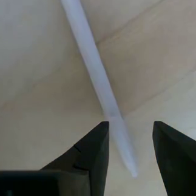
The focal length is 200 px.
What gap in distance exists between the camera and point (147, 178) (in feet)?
0.484

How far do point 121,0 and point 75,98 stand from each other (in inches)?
2.40

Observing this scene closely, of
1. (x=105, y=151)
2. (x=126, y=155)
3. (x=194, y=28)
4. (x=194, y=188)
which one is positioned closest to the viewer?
(x=194, y=188)

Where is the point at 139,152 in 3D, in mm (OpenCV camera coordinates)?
(30, 39, 139)

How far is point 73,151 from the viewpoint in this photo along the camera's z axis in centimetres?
7.1

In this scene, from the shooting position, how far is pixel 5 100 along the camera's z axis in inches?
4.59

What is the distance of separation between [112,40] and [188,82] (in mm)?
57

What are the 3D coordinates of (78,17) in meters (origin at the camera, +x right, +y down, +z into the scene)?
(-0.010, -0.043, 0.105)

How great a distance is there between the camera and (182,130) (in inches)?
5.34

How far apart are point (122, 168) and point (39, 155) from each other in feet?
0.192

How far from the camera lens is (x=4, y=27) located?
103mm

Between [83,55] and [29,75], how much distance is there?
32 mm

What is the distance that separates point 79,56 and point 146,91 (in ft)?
0.153

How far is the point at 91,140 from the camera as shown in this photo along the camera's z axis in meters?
0.079

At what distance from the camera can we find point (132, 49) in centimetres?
11.3

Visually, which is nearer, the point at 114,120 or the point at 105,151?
the point at 105,151

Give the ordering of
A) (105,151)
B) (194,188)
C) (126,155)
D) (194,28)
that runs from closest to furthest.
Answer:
(194,188) < (105,151) < (194,28) < (126,155)

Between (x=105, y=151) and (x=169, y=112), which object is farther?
(x=169, y=112)

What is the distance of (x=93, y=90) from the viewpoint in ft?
0.392

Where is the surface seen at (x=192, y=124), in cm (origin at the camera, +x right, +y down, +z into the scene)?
(6.7, 1.9, 13.5)

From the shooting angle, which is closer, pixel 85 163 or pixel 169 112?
pixel 85 163

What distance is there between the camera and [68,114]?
4.86 inches
